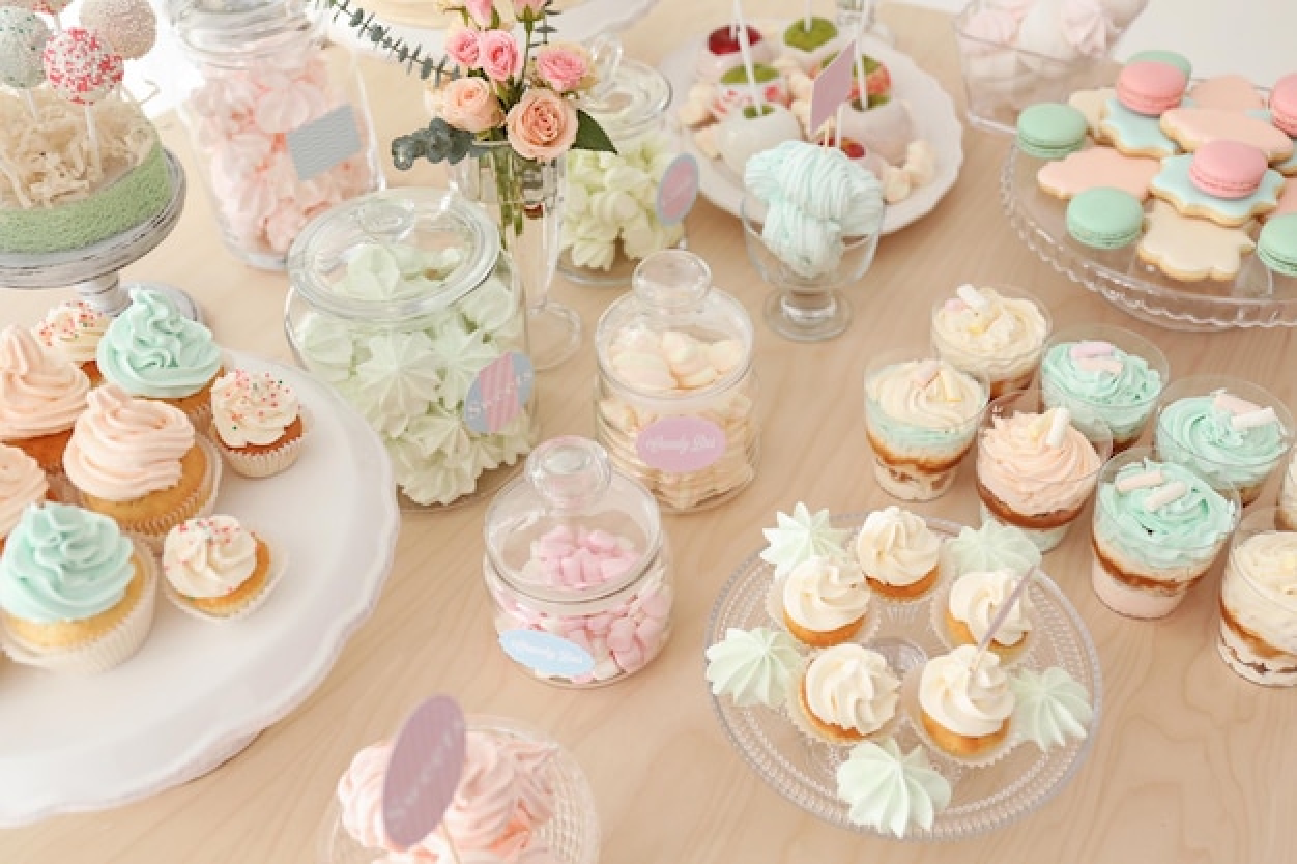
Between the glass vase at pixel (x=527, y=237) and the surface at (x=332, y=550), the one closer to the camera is the surface at (x=332, y=550).
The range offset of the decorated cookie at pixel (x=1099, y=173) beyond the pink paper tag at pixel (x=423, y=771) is 41.9cm.
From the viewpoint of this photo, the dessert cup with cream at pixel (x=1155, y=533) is 112.8cm away.
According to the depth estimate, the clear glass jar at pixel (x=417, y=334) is 117.5cm from the camera.
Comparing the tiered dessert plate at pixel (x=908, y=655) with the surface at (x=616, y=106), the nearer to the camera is the tiered dessert plate at pixel (x=908, y=655).
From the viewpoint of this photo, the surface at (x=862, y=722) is 104.6cm away.
